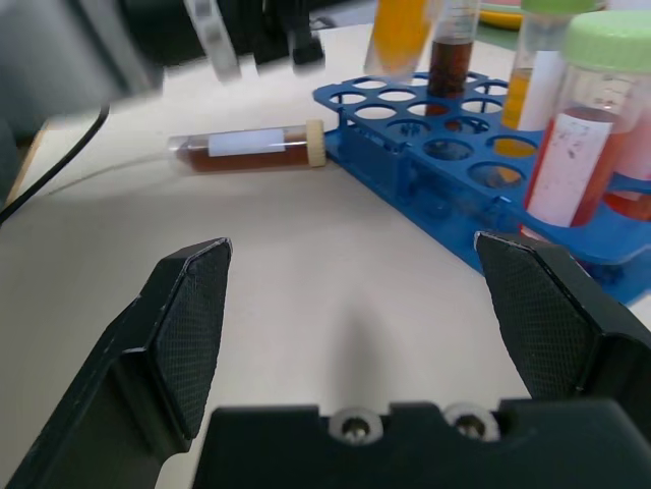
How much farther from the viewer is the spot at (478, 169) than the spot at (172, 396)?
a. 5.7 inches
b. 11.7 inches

a. 5.7 inches

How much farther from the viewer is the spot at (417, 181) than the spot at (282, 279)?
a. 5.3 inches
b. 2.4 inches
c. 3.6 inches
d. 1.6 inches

d. 1.6 inches

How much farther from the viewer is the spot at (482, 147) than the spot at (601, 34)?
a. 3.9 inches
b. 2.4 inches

a. 3.9 inches

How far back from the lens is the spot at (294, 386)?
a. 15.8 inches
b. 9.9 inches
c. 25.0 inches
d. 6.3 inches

d. 6.3 inches

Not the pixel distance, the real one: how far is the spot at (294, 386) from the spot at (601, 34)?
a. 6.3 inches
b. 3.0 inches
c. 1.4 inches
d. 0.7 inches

a. 6.3 inches

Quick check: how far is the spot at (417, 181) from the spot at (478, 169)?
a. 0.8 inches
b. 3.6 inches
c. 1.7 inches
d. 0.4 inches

c. 1.7 inches

